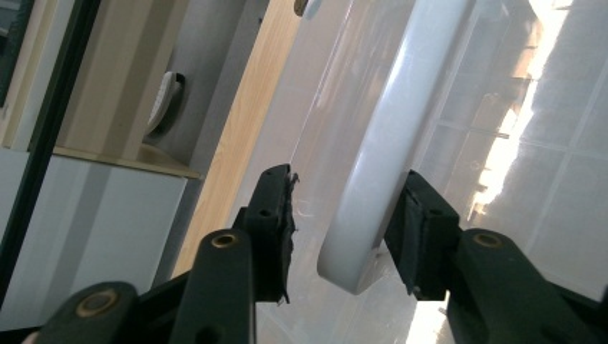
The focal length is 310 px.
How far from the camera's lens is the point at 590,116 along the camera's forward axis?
0.223 metres

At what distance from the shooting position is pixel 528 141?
0.243 m

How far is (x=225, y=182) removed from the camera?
476 millimetres

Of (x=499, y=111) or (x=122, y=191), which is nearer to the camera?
(x=499, y=111)

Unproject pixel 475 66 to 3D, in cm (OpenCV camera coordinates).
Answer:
(15.2, -9.3, 27.6)

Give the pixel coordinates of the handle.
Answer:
[390,144]

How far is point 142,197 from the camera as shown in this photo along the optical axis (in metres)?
1.367

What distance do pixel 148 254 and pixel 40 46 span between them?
934mm

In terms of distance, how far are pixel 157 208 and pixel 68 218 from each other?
1.100ft

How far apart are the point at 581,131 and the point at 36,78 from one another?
1364mm

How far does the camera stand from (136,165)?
1.325 meters

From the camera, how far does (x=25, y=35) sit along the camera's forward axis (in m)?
1.128

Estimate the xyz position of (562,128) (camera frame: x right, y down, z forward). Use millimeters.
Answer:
(194, -32, 232)

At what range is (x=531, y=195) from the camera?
0.237 m

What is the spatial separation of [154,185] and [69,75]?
649mm

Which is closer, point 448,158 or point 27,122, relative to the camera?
point 448,158

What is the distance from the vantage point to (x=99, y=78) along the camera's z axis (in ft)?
3.794

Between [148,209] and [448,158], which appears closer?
[448,158]
